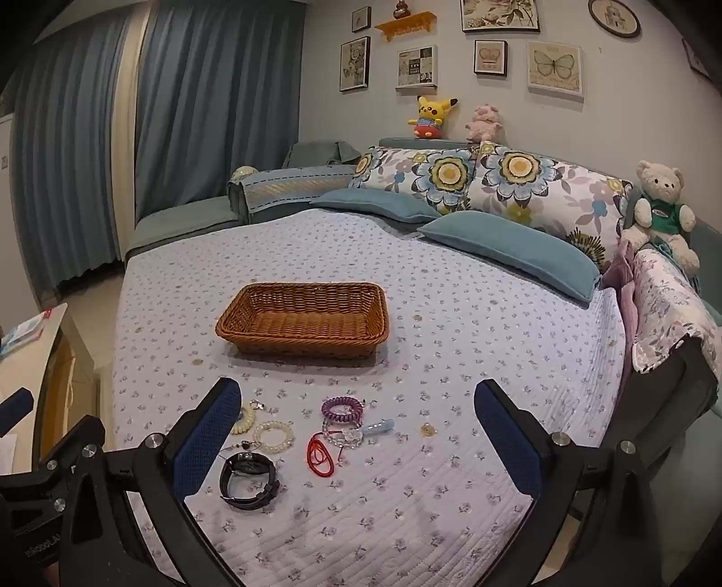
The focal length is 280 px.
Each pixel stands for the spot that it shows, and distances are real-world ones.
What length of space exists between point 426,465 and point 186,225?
1.625 m

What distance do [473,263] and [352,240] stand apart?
0.432 m

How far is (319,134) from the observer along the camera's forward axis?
6.911 ft

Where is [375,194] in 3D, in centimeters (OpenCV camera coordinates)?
(6.8, -45.8, 113.9)

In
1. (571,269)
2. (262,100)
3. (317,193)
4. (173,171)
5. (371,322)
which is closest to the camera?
(371,322)

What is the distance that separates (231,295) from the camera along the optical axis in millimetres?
635

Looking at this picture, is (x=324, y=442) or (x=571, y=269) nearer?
(x=324, y=442)

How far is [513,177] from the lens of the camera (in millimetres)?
868

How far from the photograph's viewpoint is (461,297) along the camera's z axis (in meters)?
0.654

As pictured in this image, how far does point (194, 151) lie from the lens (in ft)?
5.971

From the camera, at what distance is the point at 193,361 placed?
0.420 m

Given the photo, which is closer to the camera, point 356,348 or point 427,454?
point 427,454

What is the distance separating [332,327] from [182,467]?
449 millimetres

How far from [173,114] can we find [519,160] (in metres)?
2.466

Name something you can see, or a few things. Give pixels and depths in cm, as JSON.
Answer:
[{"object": "rectangular brown wicker basket", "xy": [303, 319], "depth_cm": 53.7}]

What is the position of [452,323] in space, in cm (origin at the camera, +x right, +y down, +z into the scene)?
(19.5, 4.8, 55.5)

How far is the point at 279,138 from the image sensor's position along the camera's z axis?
2256 millimetres

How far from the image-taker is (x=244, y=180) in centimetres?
123.4
